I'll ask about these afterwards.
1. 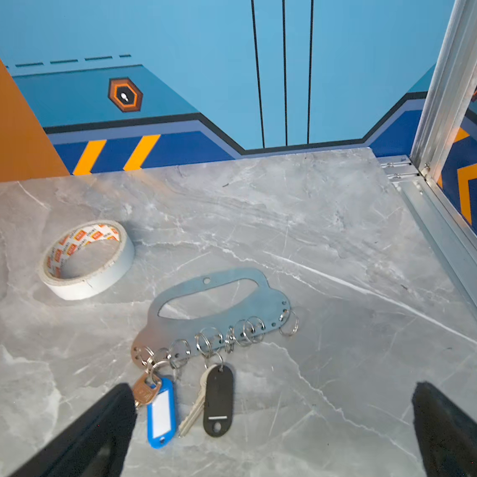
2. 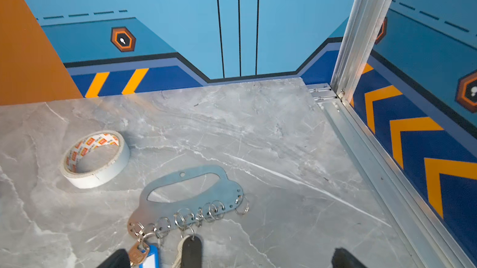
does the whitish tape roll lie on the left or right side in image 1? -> left
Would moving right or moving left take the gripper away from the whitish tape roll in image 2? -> right
